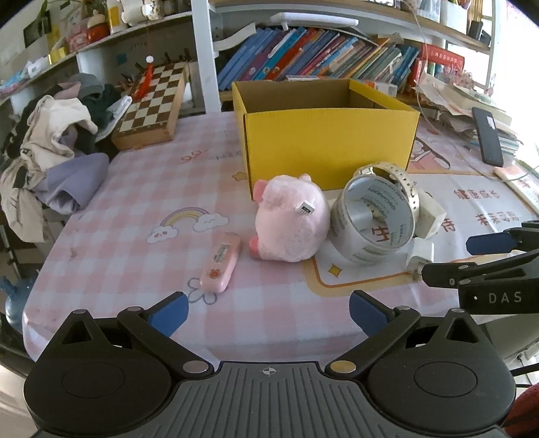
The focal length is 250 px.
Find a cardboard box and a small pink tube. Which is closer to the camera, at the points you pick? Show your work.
Cardboard box: at (326, 128), depth ~ 27.0 cm
Small pink tube: at (219, 265), depth ~ 22.8 cm
Compare the depths: 22.8 < 27.0
Closer to the camera: small pink tube
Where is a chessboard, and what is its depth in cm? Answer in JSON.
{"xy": [148, 122], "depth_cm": 45.6}
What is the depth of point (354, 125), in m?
0.27
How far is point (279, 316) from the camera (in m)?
0.21
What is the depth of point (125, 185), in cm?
37.4
